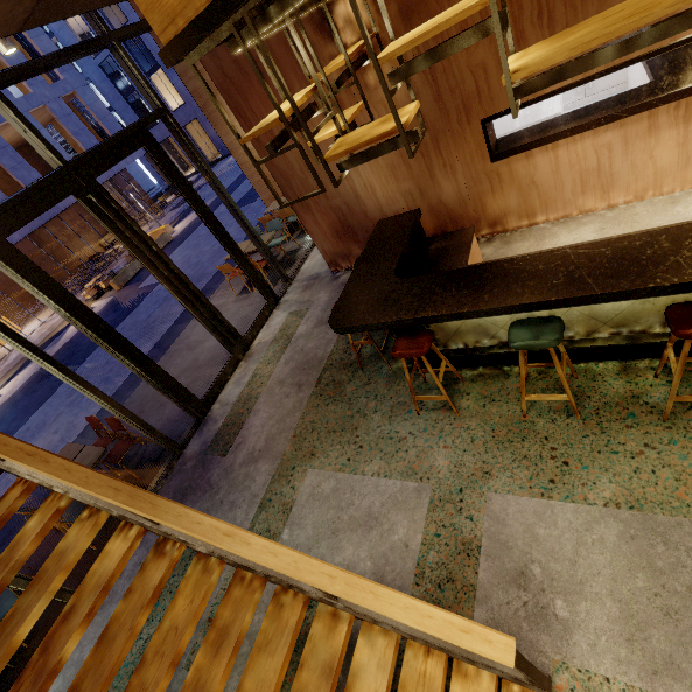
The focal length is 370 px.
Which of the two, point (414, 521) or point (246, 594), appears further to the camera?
point (414, 521)

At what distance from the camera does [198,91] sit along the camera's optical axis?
975cm

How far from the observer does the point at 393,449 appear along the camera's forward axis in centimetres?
394

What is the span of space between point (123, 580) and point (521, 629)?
14.6 ft

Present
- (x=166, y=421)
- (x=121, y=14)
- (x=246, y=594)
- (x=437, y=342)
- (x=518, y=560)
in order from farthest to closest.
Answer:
(x=121, y=14) → (x=166, y=421) → (x=437, y=342) → (x=518, y=560) → (x=246, y=594)

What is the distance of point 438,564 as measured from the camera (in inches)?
118

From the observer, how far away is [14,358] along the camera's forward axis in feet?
57.3

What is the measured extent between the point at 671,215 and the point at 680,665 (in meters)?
4.42

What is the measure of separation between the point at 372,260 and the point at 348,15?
9.19ft

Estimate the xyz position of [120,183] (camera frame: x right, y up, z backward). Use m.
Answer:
(-28.84, 20.80, -48.41)

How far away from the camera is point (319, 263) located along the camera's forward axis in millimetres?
8064

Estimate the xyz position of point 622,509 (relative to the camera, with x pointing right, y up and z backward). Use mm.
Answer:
(1997, -1179, -2659)

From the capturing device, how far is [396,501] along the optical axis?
3539 millimetres

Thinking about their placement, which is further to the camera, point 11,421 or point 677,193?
point 11,421

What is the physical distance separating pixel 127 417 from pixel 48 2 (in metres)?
4.45

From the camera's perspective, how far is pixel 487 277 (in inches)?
127

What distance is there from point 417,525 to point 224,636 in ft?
5.62

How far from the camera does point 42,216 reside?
18.8m

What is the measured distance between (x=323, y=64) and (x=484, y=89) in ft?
6.66

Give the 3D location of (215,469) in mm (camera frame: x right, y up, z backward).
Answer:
(-1768, -1679, -5102)

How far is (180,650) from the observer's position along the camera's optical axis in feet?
7.16

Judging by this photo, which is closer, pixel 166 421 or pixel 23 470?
pixel 23 470

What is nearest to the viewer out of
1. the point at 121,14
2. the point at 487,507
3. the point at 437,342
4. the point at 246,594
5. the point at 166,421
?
the point at 246,594
